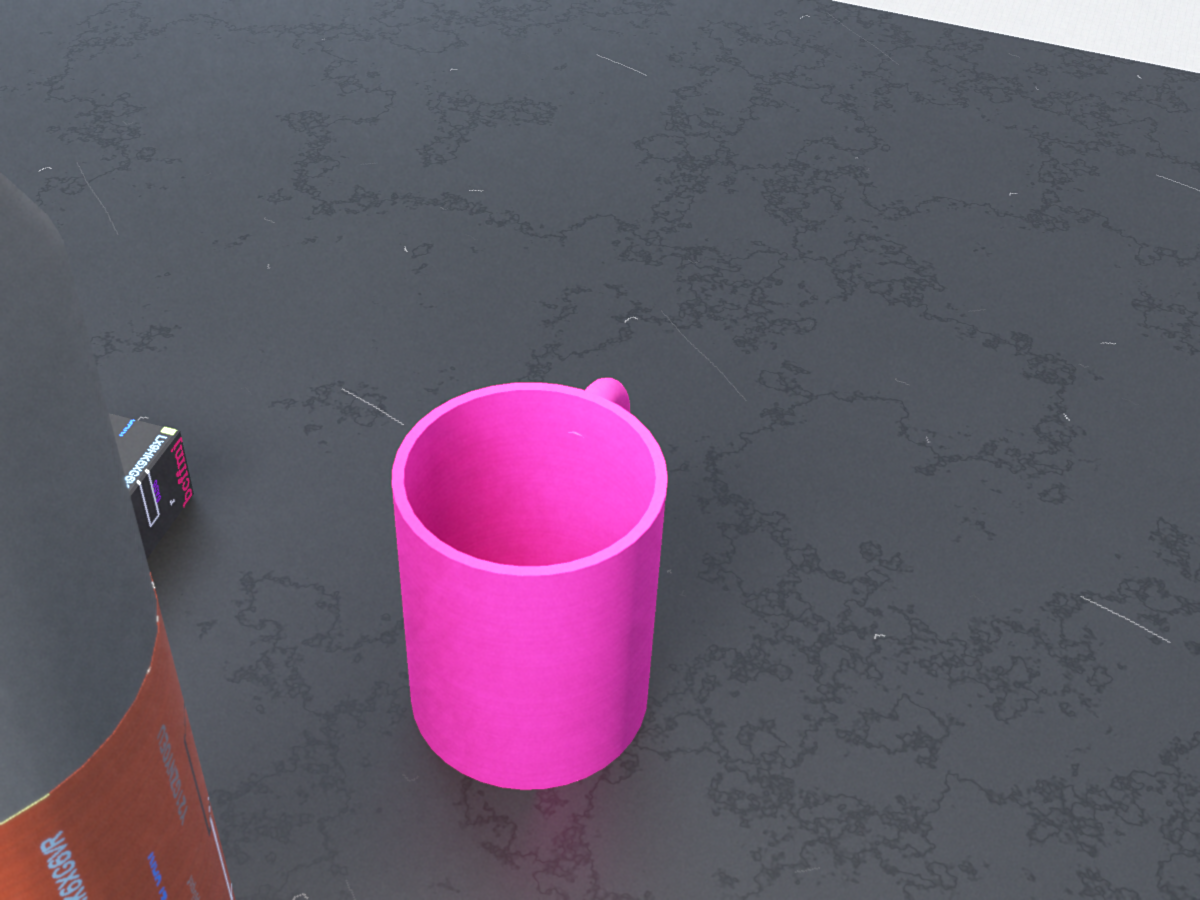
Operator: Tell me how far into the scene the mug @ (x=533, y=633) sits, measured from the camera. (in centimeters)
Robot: About 38.7cm.
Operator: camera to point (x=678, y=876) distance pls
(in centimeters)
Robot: Maybe 41.7cm.
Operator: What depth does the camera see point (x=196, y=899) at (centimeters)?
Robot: 31.3cm or so.
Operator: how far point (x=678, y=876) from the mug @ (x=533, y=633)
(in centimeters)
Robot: They're about 8.6cm apart.
